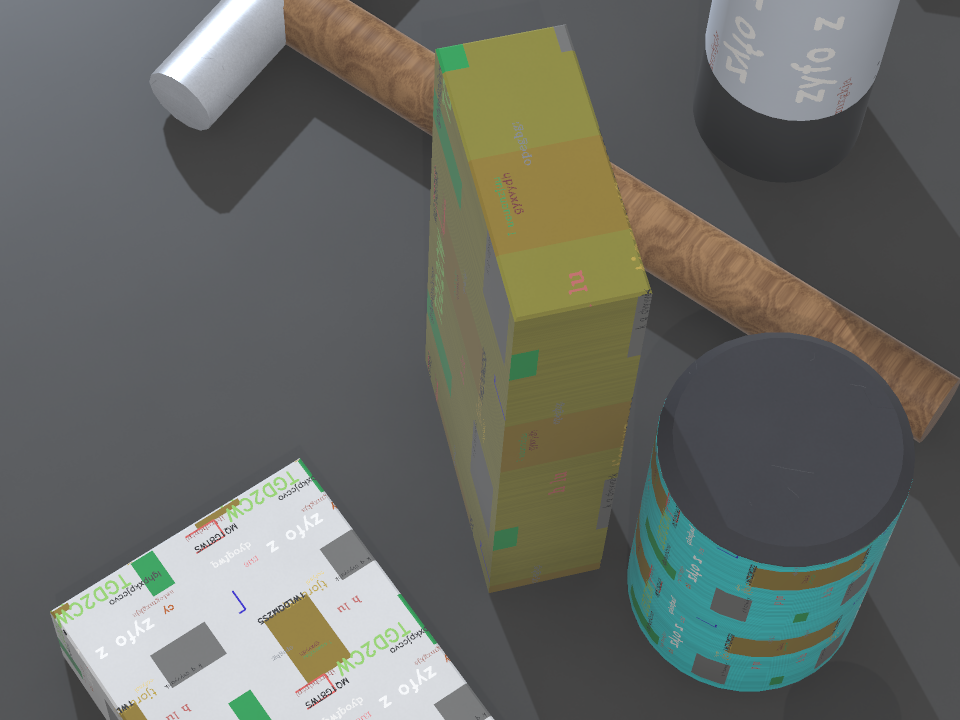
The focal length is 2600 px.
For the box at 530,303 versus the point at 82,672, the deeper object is the point at 82,672.
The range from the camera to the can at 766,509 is 73 centimetres.
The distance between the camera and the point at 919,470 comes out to 86 centimetres.
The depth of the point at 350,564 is 80 centimetres.
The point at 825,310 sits 86 centimetres from the camera.
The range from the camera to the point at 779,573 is 73 centimetres.
